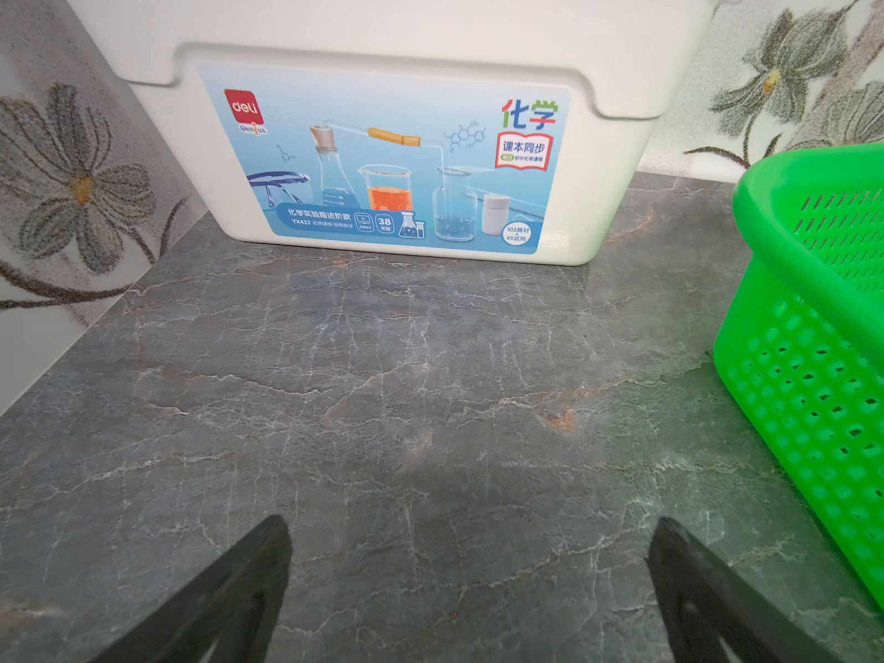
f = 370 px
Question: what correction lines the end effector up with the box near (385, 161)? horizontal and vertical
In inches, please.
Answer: 1.7 in to the left, then 2.9 in up

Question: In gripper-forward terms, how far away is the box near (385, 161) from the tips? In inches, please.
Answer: 6.3 in

